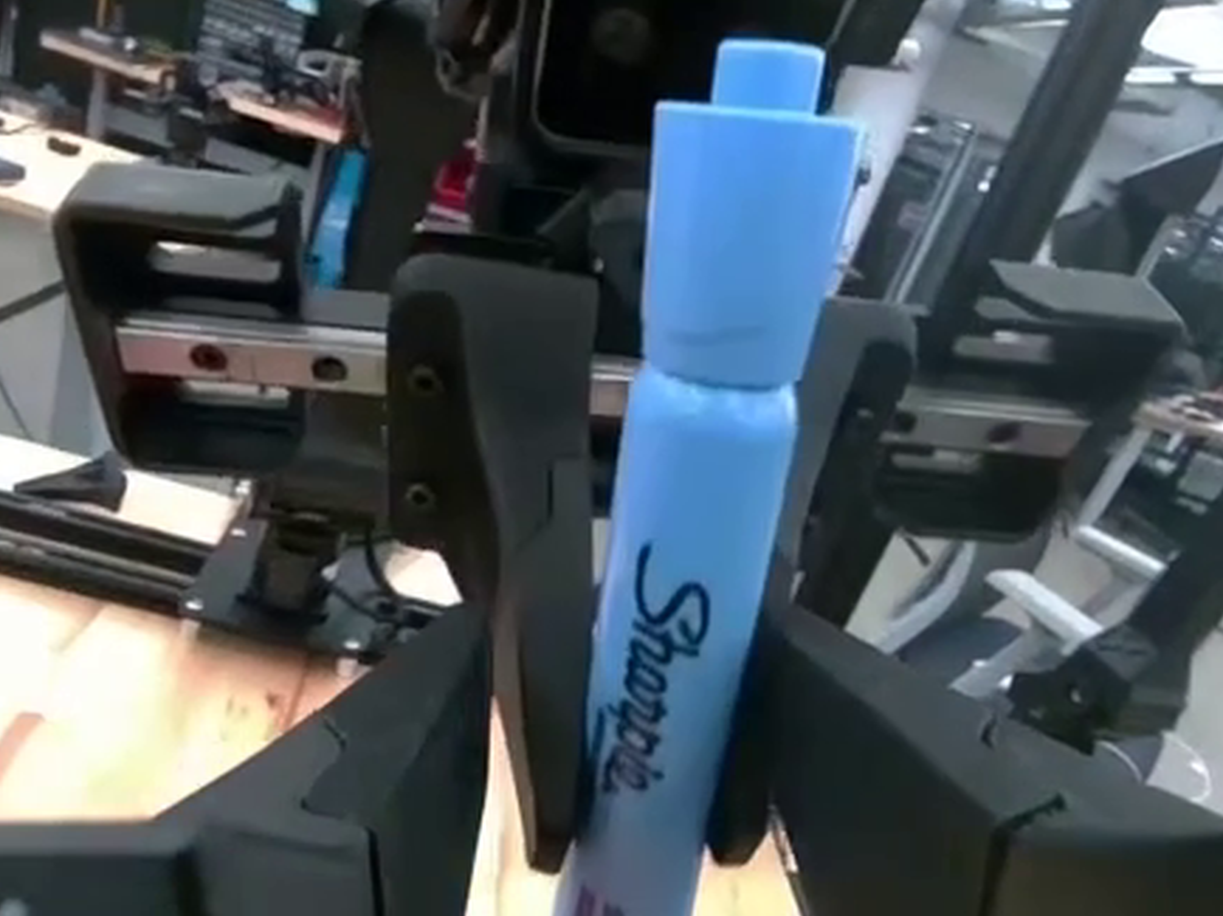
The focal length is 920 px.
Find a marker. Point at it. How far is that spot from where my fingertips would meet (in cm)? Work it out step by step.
Where the fingertips would meet: at (630, 649), depth ≈ 11.0 cm
Marker: at (686, 539), depth ≈ 8.7 cm
Ahead = object depth - fingertip depth = 8.7 - 11.0 = -2.3 cm
Right of the fingertips ≈ 0.3 cm
Down from the fingertips ≈ -1.4 cm
Straight-line distance = sqrt(ahead^2 + right^2 + down^2) = sqrt((-2.3)^2 + 0.3^2 + (-1.4)^2) = 2.7 cm
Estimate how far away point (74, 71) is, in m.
3.823
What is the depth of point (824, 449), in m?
0.132
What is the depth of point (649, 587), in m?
0.090
